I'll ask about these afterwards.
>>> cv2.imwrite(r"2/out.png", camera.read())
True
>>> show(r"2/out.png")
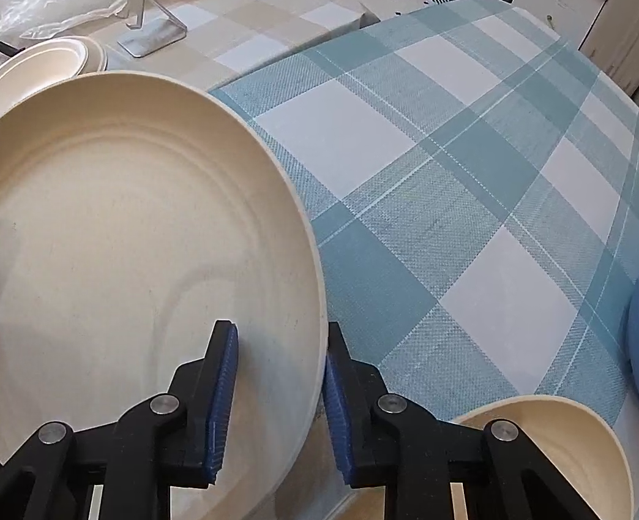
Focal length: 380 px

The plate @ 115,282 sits fourteen centimetres from the camera.
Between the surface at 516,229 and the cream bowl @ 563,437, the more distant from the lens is the surface at 516,229.
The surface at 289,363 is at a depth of twelve centimetres.
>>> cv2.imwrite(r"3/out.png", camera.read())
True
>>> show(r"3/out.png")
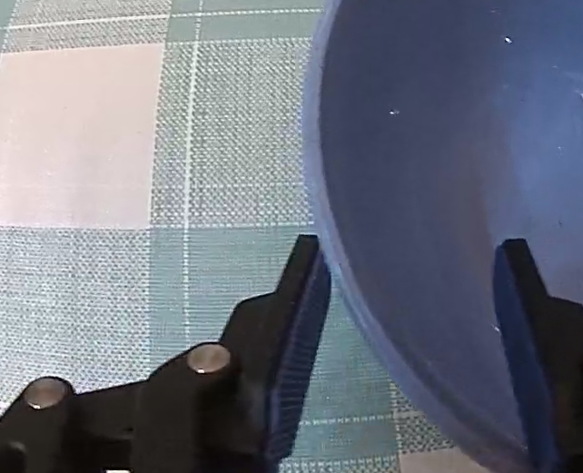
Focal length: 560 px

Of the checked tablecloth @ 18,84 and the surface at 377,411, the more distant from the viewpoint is the checked tablecloth @ 18,84.
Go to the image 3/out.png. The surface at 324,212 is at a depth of eleven centimetres.
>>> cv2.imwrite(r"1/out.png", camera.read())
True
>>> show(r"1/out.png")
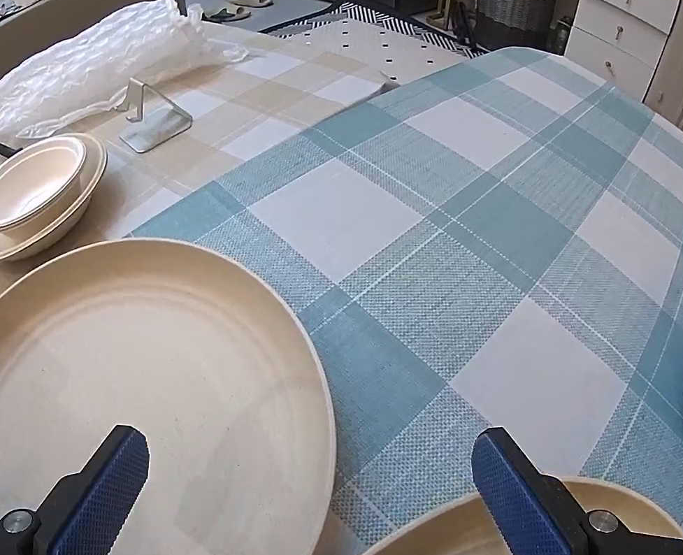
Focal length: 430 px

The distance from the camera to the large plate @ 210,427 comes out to seventeen centimetres.
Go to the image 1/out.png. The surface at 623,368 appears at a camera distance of twenty centimetres.
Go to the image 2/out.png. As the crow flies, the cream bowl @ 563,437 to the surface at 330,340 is fifteen centimetres.
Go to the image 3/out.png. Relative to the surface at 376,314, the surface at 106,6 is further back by fourteen centimetres.
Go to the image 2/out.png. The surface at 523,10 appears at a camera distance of forty-one centimetres.
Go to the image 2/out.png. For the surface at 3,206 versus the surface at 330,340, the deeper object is the surface at 3,206.
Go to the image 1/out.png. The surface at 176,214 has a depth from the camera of twenty-six centimetres.
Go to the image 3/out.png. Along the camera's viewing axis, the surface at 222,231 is twenty-one centimetres out.
